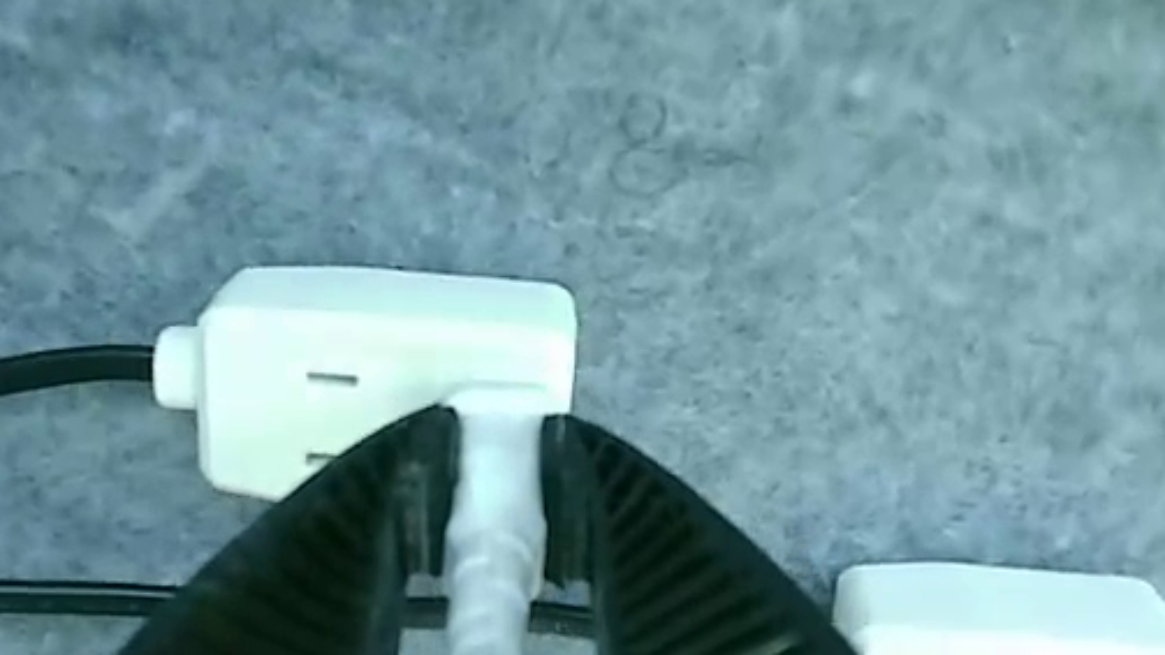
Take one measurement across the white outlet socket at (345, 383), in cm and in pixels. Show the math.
Actual size ≈ 5.9 cm
Edge pixels: (154, 383), (573, 383)
Size in pixels = 573 - 154 = 419 px
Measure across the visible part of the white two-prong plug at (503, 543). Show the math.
Actual size ≈ 1.1 cm
Edge pixels: (445, 542), (545, 544)
Size in pixels = sqrt((545 - 445)^2 + (544 - 542)^2) = 100 px
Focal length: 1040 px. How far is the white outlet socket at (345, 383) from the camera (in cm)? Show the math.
Distance from the camera = focal length * actual size / size in pixels = 1040 * 5.9 / 419 = 14.6 cm
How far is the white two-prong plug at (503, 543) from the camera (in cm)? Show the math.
Distance from the camera = focal length * actual size / size in pixels = 1040 * 1.1 / 100 = 11.4 cm
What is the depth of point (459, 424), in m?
0.132
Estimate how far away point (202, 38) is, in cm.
13.7
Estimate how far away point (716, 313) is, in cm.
15.6
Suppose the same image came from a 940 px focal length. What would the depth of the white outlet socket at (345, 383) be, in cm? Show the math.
Distance from the camera = focal length * actual size / size in pixels = 940 * 5.9 / 419 = 13.2 cm
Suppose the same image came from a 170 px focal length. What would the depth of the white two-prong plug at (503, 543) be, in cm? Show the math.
Distance from the camera = focal length * actual size / size in pixels = 170 * 1.1 / 100 = 1.9 cm
